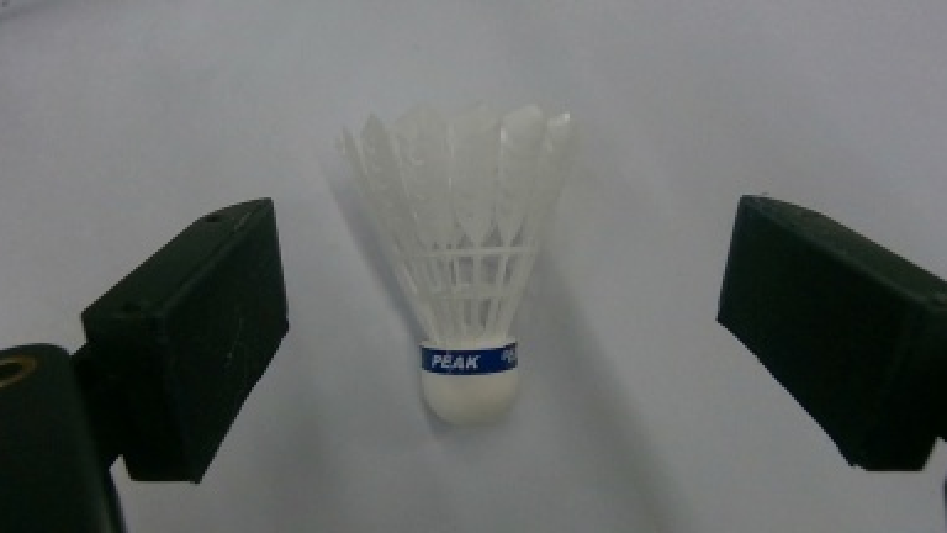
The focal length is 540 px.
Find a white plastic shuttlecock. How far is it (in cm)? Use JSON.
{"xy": [459, 176], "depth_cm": 12.6}
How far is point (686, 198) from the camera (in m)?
0.17
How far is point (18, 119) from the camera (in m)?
0.18
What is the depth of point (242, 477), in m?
0.15
